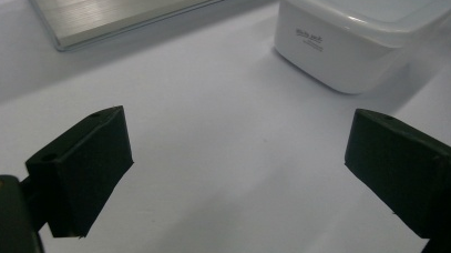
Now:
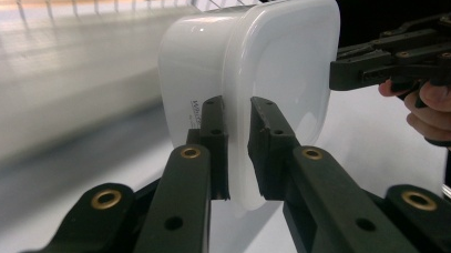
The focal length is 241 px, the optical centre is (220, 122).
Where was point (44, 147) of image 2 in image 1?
[160, 16]
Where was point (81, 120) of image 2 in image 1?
[180, 0]
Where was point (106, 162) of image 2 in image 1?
[198, 25]
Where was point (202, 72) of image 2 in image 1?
out of view
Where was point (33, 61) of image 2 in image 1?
out of view
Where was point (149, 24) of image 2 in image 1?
out of view
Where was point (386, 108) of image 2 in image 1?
out of view
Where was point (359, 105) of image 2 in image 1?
out of view
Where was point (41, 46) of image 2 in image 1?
out of view
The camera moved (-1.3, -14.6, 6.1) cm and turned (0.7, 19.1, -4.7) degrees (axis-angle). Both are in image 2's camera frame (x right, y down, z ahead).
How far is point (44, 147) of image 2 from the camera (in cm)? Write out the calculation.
Match in image 1: (160, 16)
Lens distortion: small
Without the rotation = (160, 16) rotated by (-0.7, -19.1, 4.7) degrees = (75, -5)
Parallax in y = -5 - 147 = -152 px
Pixels from centre = -5 - 122 = -127 px
Depth = (focal length × move down - pixels from centre × move ahead) / parallax = (241 × (-14.6) - (-127) × 6.1) / (-152) = (-3518.6 - (-774.7)) / (-152) = -2743.9 / (-152) = 18.1 cm
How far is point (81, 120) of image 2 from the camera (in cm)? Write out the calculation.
Match in image 1: (180, 0)
Lens distortion: small
Without the rotation = (180, 0) rotated by (-0.7, -19.1, 4.7) degrees = (102, -17)
Parallax in y = -17 - 120 = -137 px
Pixels from centre = -17 - 122 = -139 px
Depth = (focal length × move down - pixels from centre × move ahead) / parallax = (241 × (-14.6) - (-139) × 6.1) / (-137) = (-3518.6 - (-847.9)) / (-137) = -2670.7 / (-137) = 19.5 cm
